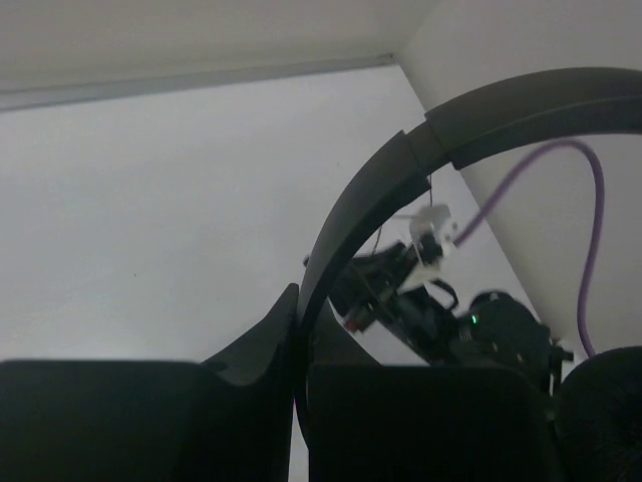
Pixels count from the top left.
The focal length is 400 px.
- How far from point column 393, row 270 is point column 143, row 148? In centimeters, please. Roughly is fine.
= 43
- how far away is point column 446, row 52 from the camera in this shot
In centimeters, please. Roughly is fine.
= 84
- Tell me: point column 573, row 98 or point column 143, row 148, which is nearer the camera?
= point column 573, row 98
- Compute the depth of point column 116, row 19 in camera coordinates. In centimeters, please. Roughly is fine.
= 51
